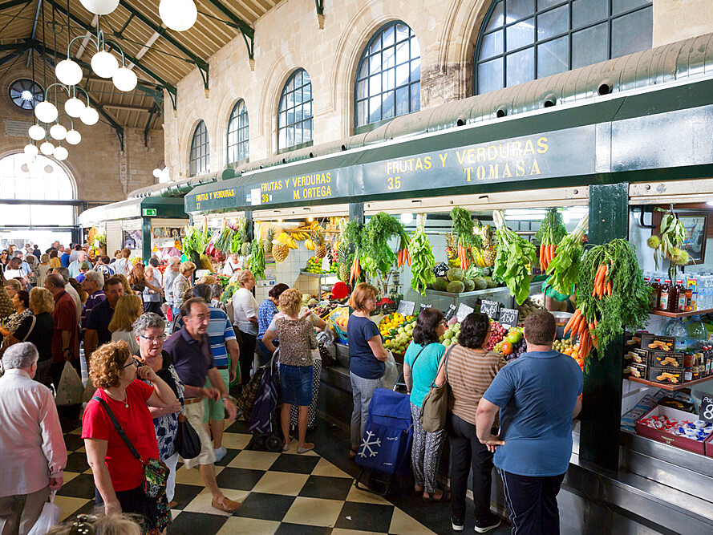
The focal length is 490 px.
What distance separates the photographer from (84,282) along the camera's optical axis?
5911mm

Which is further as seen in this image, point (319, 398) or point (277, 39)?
point (277, 39)

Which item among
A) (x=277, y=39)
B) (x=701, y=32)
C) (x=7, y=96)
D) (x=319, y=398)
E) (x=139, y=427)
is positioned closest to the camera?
(x=139, y=427)

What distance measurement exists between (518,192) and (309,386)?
261 centimetres

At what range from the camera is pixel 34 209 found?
72.1 ft

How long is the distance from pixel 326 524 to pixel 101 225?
15.6 metres

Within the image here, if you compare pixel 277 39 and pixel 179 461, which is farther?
pixel 277 39

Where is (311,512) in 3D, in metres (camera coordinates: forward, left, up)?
(3.70, 0.34, -1.85)

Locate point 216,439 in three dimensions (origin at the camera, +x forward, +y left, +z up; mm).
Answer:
(4397, 1253, -1550)

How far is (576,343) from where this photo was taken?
316 centimetres

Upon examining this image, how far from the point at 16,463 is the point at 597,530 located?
11.3ft

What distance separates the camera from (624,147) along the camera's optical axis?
265 cm

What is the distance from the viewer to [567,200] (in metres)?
3.11

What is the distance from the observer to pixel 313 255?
7555 millimetres

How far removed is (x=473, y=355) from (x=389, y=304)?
250 centimetres

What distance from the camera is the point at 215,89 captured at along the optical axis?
1338 centimetres

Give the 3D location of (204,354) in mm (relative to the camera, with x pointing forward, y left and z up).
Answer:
(3669, 1135, -650)

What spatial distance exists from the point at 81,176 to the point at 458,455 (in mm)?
23516

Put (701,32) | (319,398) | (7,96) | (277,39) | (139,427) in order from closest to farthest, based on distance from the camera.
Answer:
(139,427)
(701,32)
(319,398)
(277,39)
(7,96)

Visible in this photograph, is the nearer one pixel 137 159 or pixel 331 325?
pixel 331 325

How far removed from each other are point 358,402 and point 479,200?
2.14 m

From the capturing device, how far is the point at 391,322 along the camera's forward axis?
17.6 ft

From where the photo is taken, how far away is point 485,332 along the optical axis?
128 inches
